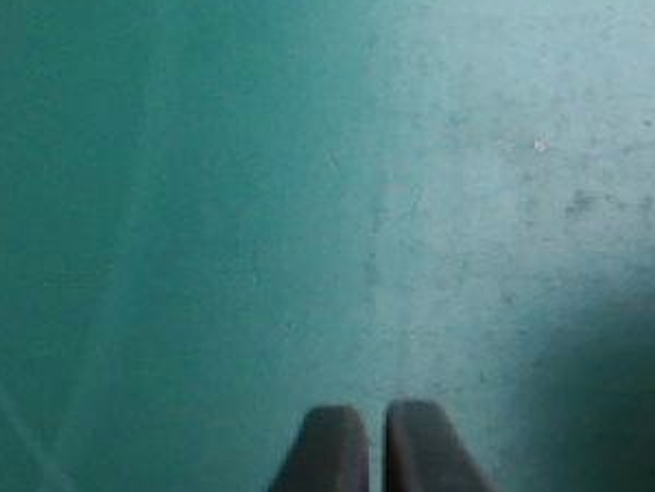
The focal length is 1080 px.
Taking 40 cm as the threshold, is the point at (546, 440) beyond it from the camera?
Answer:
No.
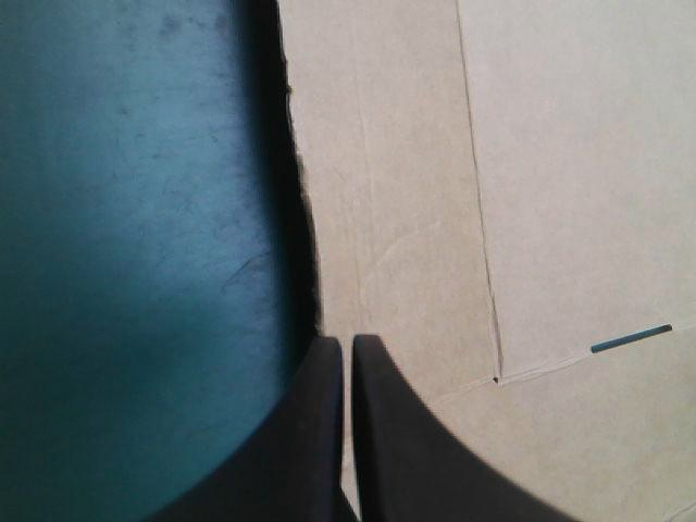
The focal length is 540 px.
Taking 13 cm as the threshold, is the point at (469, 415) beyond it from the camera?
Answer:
Yes.
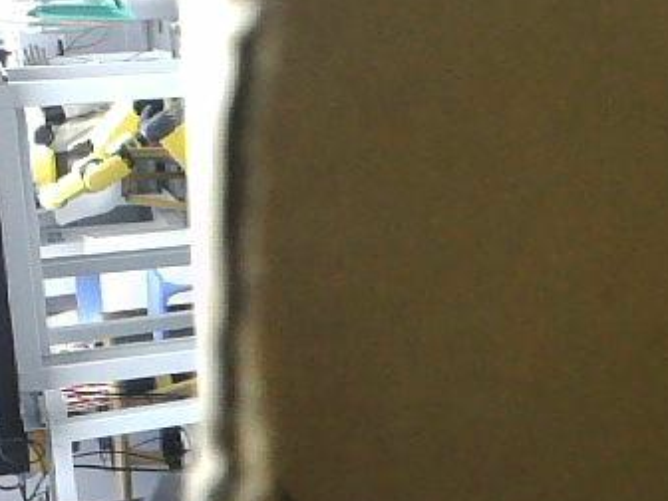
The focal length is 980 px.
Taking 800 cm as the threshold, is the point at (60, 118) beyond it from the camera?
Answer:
No.
